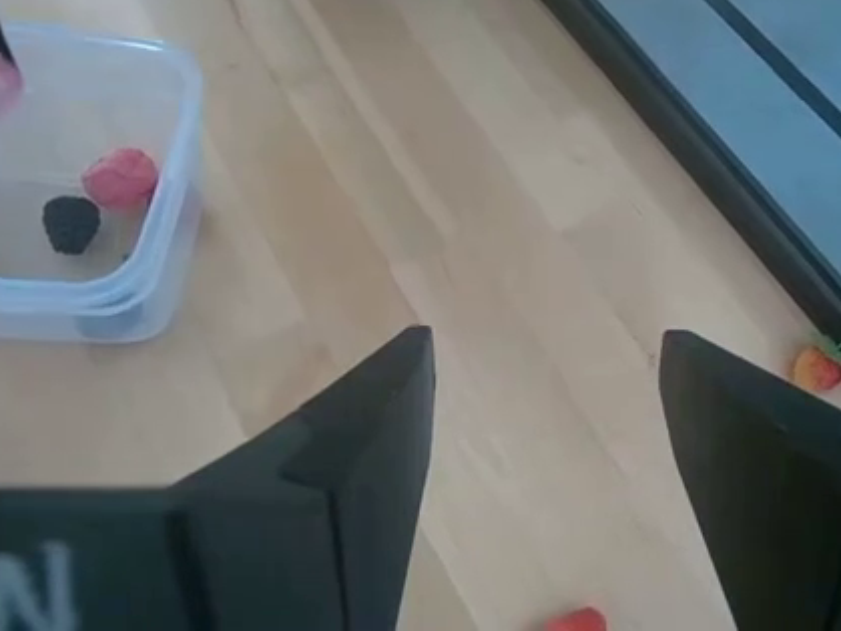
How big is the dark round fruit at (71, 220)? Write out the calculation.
Actual size ≈ 2.7 cm
Edges: (71, 197), (71, 254)
Apparent size = 254 − 197 = 57 px
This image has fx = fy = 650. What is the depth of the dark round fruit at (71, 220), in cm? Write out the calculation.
Depth = focal length × actual size / apparent size = 650 × 2.7 / 57 = 30.8 cm
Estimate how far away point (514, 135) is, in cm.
38.8
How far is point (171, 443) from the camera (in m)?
0.28
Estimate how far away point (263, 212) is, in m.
0.34
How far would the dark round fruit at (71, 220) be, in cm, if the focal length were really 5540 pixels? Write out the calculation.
Depth = focal length × actual size / apparent size = 5540 × 2.7 / 57 = 262.4 cm
